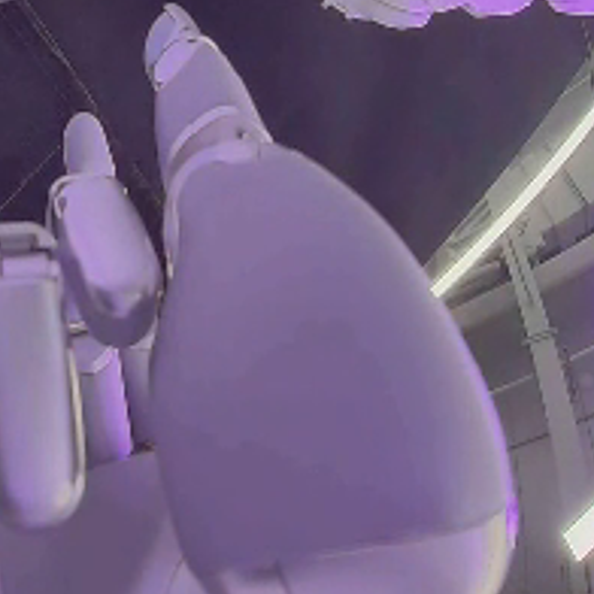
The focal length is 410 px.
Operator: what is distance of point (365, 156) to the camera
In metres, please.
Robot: Roughly 1.113 m.
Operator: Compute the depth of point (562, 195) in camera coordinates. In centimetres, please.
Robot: Roughly 286.5 cm.
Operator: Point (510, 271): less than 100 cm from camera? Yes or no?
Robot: No.
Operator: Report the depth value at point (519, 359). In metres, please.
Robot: Roughly 2.683 m.
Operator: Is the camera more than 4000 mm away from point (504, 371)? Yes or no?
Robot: No.
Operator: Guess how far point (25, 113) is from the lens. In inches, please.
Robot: Roughly 26.4 in.
